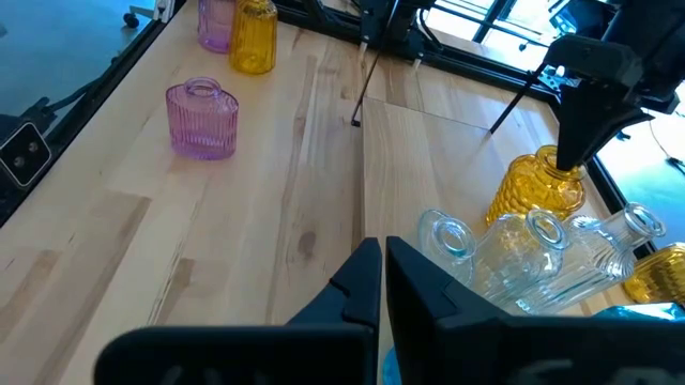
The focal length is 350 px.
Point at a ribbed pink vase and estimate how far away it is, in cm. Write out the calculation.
Position in the image: (200, 105)
Edge pixels: (202, 77), (202, 158)
Span in the image = 158 − 77 = 81 px
Real span ≈ 8.6 cm
Depth = focal length × real span / span in the image = 350 × 8.6 / 81 = 37.2 cm
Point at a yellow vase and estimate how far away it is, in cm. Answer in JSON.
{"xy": [655, 285], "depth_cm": 42.6}
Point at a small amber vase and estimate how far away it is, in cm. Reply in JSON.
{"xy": [538, 186], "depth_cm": 33.0}
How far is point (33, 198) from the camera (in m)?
0.303
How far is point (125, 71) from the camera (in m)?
0.434
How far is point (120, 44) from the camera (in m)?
0.462
